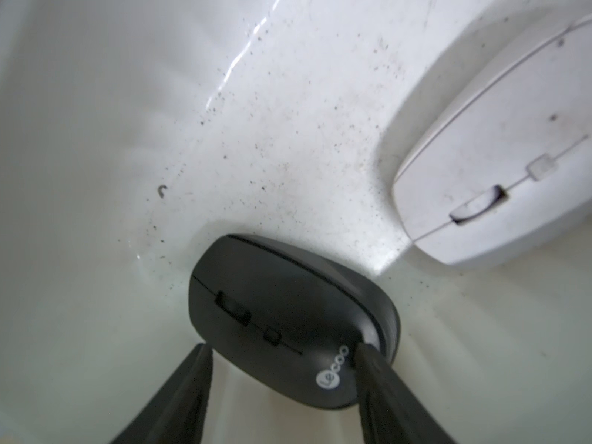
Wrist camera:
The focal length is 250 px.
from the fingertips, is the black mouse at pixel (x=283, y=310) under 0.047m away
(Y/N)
Y.

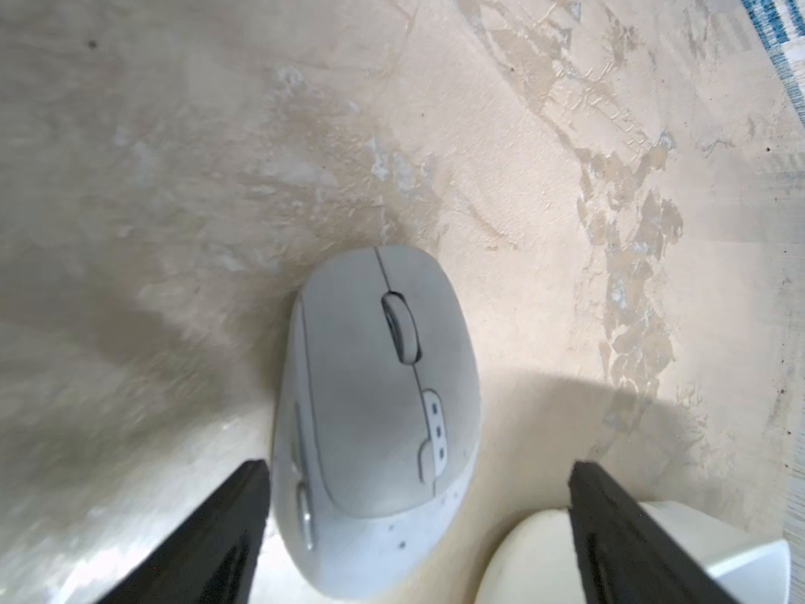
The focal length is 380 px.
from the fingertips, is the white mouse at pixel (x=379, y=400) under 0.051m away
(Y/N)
Y.

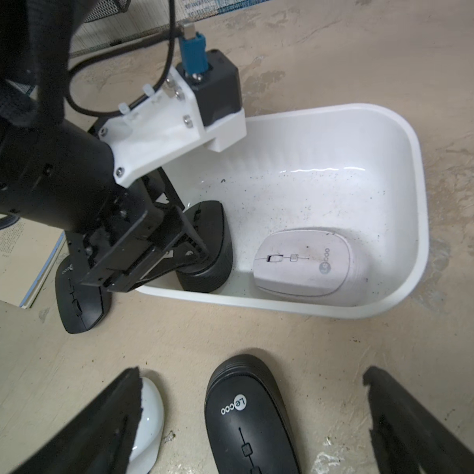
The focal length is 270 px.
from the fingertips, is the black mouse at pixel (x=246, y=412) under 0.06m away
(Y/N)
N.

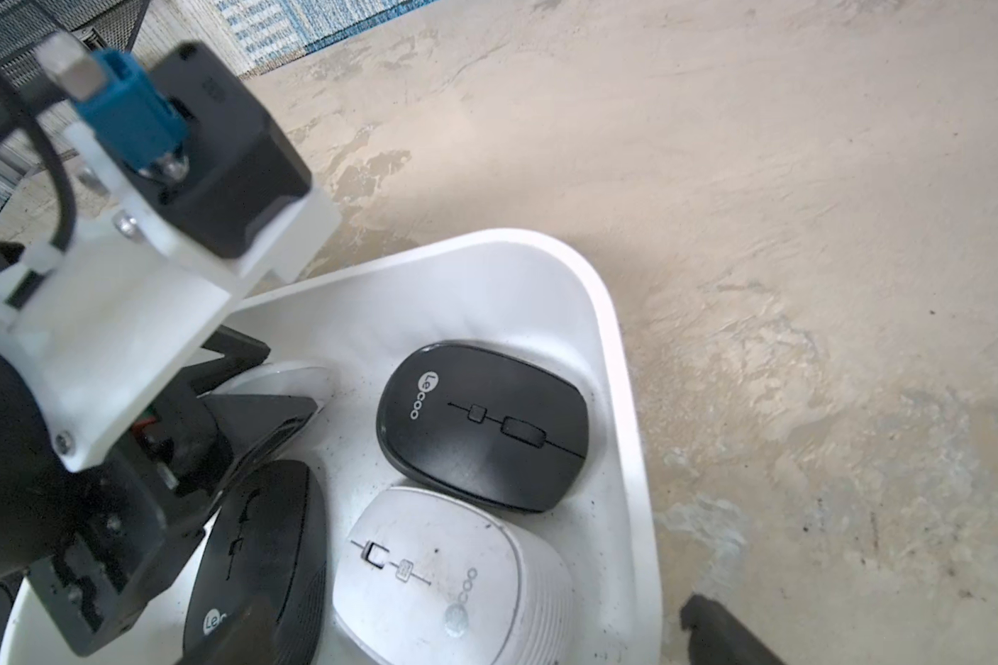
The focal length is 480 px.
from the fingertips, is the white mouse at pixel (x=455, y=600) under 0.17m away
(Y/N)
Y.

